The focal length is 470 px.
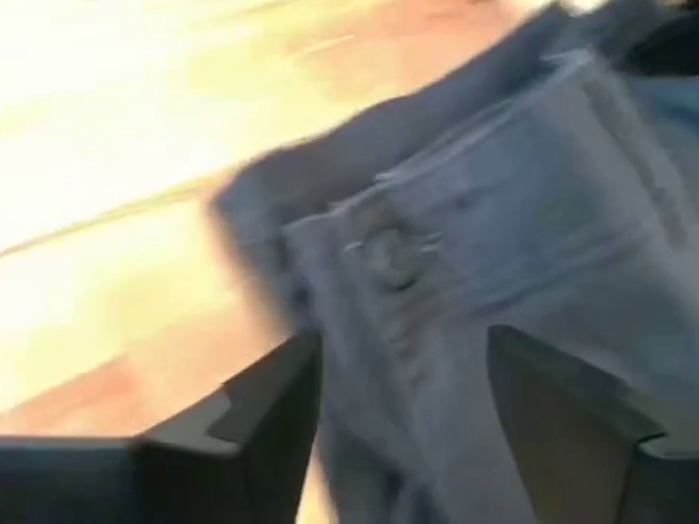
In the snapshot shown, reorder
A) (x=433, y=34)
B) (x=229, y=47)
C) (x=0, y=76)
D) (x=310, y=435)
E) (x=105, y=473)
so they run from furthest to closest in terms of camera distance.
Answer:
1. (x=433, y=34)
2. (x=229, y=47)
3. (x=0, y=76)
4. (x=310, y=435)
5. (x=105, y=473)

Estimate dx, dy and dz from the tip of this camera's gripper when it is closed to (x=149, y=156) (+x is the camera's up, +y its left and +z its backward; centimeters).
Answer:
(5.9, 8.6, -6.6)

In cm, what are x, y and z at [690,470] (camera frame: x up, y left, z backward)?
(-2.2, -3.5, -4.8)

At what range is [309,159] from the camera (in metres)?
0.181

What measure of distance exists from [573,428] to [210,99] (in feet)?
0.559

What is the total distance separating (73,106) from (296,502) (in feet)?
0.509

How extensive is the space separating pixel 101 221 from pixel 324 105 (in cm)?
10.1

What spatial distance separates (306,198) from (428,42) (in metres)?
0.112

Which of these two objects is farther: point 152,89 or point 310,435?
point 152,89

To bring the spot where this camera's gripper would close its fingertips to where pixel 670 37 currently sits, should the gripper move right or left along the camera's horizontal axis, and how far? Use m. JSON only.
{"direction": "right", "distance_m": 0.131}

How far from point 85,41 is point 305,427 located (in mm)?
161

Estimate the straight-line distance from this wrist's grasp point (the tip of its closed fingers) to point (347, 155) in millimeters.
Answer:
96

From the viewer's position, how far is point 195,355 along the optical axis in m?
0.178

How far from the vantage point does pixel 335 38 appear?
0.209 m

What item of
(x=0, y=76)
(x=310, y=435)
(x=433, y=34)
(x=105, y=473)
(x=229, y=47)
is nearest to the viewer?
(x=105, y=473)

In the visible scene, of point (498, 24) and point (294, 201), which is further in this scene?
point (498, 24)

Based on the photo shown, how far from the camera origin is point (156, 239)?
6.88 inches

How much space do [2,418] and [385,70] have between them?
0.201 metres

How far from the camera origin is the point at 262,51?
0.195 meters

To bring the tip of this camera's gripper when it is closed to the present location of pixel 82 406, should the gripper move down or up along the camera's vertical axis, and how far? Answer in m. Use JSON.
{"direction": "down", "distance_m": 0.030}

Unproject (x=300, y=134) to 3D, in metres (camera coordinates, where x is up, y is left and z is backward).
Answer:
(0.054, 0.020, -0.200)

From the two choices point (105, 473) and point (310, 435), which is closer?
point (105, 473)

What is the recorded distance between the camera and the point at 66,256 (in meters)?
0.163

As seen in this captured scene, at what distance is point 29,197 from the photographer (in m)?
0.160

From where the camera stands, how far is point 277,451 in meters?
0.072

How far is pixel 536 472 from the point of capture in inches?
3.21

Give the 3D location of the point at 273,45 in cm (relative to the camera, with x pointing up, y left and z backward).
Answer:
(9.0, 3.2, -19.7)
